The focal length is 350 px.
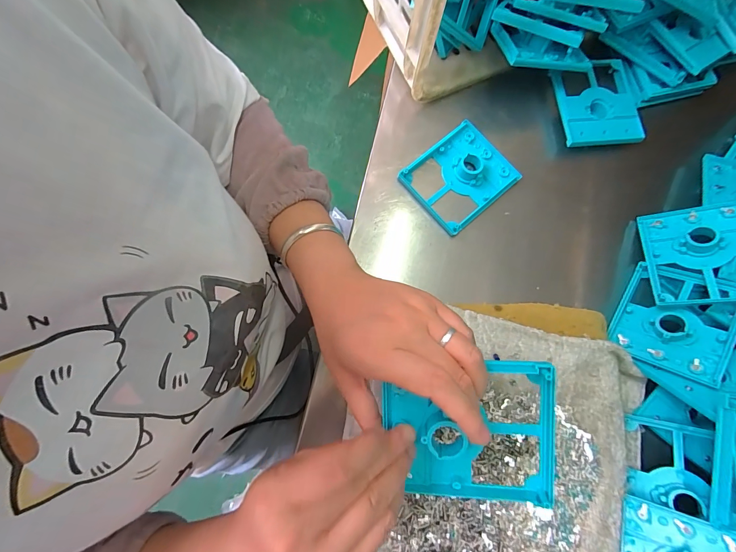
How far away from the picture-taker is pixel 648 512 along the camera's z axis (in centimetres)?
32.2

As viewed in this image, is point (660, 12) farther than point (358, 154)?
No

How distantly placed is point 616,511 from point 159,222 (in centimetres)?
44.9

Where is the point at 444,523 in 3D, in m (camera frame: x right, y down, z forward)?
(0.071, 0.230, 0.322)

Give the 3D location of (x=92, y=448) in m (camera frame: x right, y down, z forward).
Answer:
(-0.147, 0.092, 0.185)

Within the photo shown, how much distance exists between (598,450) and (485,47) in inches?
18.51

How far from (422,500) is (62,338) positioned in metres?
0.313

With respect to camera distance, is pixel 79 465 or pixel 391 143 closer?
pixel 79 465

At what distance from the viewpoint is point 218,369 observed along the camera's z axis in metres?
0.234

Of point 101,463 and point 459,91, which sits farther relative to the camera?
point 459,91

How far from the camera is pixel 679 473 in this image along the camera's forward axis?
33.8cm

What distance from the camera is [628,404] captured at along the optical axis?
1.231ft

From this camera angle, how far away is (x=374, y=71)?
4.015 feet

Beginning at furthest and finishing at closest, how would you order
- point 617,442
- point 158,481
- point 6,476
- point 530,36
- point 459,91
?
1. point 459,91
2. point 530,36
3. point 617,442
4. point 158,481
5. point 6,476

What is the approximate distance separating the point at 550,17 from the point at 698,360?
14.95 inches

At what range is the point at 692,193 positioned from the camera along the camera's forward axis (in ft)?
1.445

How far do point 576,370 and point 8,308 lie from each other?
427mm

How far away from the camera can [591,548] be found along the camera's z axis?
315 mm

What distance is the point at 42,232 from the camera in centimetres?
15.7

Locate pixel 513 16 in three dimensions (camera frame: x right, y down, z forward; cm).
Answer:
(15.4, -27.5, 36.8)

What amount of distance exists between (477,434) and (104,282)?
21.7 cm

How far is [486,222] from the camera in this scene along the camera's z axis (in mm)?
409

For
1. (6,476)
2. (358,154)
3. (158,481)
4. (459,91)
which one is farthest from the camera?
(358,154)
